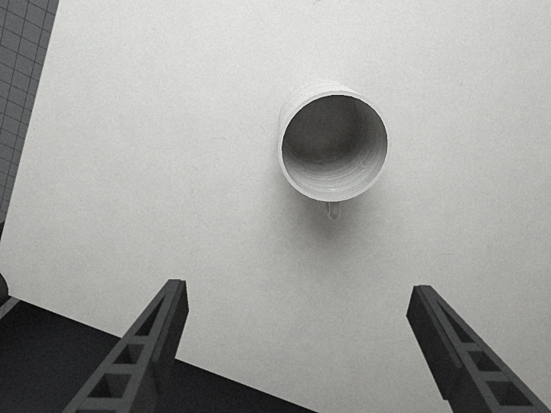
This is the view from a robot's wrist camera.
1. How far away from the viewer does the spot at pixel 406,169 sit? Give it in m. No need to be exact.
Approximately 0.40 metres.
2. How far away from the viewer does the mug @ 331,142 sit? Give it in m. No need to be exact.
Approximately 0.39 metres.
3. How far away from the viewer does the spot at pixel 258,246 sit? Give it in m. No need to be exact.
Approximately 0.44 metres.
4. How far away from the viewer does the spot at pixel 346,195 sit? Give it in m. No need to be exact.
Approximately 0.29 metres.
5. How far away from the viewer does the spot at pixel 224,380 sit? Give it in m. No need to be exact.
Approximately 0.70 metres.
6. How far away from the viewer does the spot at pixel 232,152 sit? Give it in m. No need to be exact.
Approximately 0.39 metres.
